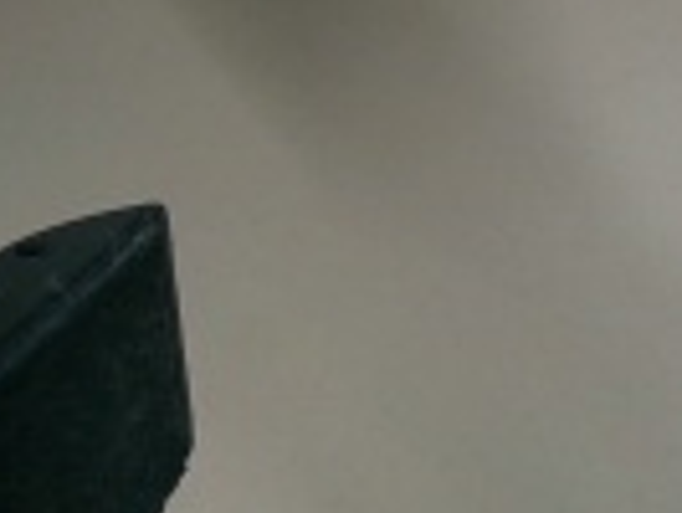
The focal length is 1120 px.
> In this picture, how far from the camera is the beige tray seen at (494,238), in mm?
232 mm
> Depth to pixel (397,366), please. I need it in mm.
222 mm
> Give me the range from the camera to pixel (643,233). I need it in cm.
22.5 cm
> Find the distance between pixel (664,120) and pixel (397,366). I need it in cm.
8.0 cm
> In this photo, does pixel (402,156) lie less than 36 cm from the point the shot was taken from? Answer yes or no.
yes
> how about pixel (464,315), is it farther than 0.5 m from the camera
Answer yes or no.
no
